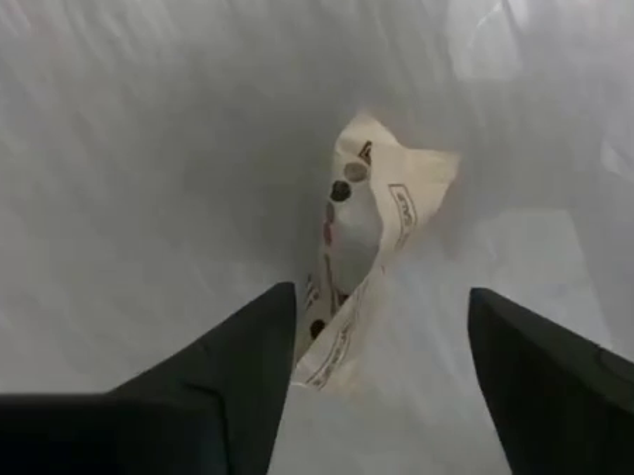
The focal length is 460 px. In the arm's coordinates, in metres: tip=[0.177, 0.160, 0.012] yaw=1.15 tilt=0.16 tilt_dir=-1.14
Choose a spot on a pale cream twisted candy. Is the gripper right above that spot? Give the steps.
Pale cream twisted candy: at (356, 243)
Where the gripper would land: (389, 267)
Error right in the image ≈ -0.008 m
Error up in the image ≈ 0.018 m
Image right, in the arm's axes = (cos(yaw), sin(yaw)) = (cos(1.15), sin(1.15)) = (0.408, 0.913)
Image up, in the arm's axes = (-sin(yaw), cos(yaw)) = (-0.913, 0.408)
Move = error right × image right + error up × image up = -0.008 × (0.408, 0.913) + 0.018 × (-0.913, 0.408) = (-0.020, 0.000) m
New position = tip + move = (0.177, 0.160) + (-0.020, 0.000) = (0.157, 0.160) m
Distance to move = √((-0.020)² + 0.000²) = 0.02000 m
Lined up (within 0.02 m)? 0.02000 ≥ 0.02, so no
